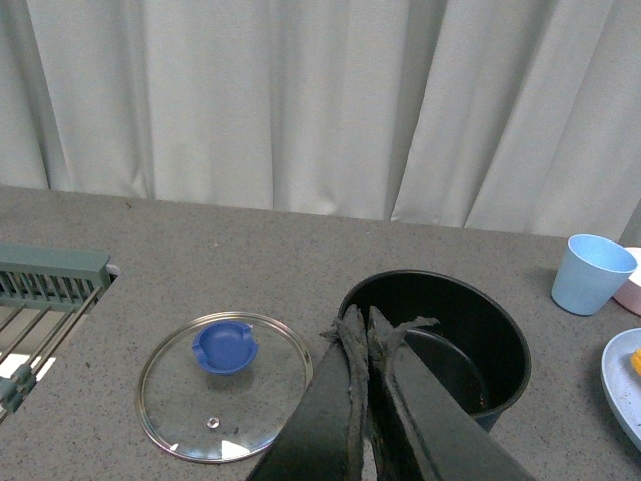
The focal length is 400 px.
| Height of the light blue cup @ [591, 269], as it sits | 3 in. |
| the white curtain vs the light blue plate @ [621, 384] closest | The light blue plate. |
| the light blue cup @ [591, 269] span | 4 in. |
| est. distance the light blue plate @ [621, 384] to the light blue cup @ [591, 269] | 5 in. |
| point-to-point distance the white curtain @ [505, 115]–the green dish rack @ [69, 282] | 26 in. |
